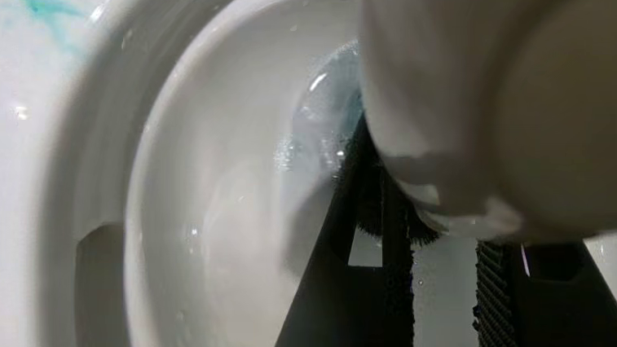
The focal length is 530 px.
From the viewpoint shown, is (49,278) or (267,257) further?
(267,257)

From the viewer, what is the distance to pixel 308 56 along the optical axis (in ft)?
1.051

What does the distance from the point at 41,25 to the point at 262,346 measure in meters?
0.231

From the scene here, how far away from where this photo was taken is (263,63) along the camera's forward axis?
11.98 inches

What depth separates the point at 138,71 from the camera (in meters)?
0.239

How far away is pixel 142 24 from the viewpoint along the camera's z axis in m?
0.219

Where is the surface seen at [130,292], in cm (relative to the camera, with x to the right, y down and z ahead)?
(-9.0, 6.0, 28.6)

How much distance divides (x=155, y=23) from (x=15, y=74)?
0.182ft

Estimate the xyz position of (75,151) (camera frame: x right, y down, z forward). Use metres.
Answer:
(-0.095, -0.009, 0.228)

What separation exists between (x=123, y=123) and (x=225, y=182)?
8.8 cm

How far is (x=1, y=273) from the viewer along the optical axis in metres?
0.228

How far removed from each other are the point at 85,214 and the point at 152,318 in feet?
0.261

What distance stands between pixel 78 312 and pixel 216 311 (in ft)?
0.327

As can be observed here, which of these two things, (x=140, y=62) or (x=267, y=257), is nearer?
(x=140, y=62)

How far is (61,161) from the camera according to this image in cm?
22.3

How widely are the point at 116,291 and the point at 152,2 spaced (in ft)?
0.478

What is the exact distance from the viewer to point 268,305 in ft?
1.168

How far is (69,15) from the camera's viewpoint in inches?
8.32

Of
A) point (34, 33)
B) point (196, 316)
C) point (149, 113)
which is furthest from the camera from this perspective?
point (196, 316)

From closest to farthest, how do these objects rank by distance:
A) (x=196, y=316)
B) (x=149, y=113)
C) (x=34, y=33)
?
(x=34, y=33) < (x=149, y=113) < (x=196, y=316)

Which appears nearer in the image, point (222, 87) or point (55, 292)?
point (55, 292)

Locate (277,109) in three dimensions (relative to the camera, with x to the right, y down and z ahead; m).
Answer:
(-0.019, -0.041, 0.334)

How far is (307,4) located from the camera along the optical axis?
27.7cm
